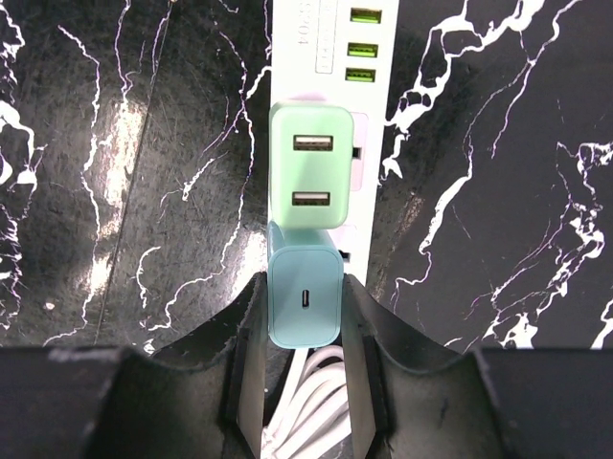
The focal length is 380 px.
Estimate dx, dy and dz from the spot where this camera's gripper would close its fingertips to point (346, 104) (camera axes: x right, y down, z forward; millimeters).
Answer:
(17, -73, 6)

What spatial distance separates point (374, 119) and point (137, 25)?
0.115 metres

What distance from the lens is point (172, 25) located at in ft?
0.553

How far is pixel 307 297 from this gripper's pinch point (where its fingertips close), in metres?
0.012

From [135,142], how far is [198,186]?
3.7 cm

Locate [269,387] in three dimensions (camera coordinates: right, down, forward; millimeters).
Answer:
(-26, 99, 240)

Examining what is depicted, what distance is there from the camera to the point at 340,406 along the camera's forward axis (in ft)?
0.704

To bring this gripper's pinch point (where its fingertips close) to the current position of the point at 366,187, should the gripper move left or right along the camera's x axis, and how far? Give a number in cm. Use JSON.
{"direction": "right", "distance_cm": 2.7}

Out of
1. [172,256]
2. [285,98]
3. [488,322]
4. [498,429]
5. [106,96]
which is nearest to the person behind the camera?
[498,429]

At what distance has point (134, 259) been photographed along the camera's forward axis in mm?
205

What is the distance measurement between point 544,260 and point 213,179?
0.197m

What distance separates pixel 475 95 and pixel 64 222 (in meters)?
0.222

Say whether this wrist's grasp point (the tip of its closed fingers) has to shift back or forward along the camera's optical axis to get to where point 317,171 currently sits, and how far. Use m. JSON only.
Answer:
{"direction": "back", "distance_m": 0.031}

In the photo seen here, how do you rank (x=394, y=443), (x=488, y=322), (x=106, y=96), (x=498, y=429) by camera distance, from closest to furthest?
(x=498, y=429) → (x=394, y=443) → (x=106, y=96) → (x=488, y=322)

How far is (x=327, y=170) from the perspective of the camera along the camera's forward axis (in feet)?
0.389

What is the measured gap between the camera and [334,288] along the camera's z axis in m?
0.137

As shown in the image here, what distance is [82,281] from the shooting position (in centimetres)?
20.8

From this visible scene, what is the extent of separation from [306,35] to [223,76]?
0.167 ft

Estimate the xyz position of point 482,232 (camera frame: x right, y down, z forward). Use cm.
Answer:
(9.8, 0.0, 21.3)

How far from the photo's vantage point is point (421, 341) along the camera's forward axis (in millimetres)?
80

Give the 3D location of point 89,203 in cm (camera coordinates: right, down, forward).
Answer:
(-11.5, -1.6, 19.3)

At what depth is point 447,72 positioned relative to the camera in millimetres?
183

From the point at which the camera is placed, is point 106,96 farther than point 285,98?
Yes

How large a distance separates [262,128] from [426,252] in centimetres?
11.4

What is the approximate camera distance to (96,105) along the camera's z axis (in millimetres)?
178

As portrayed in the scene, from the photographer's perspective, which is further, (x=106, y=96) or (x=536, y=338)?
(x=536, y=338)

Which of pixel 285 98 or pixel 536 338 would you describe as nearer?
pixel 285 98
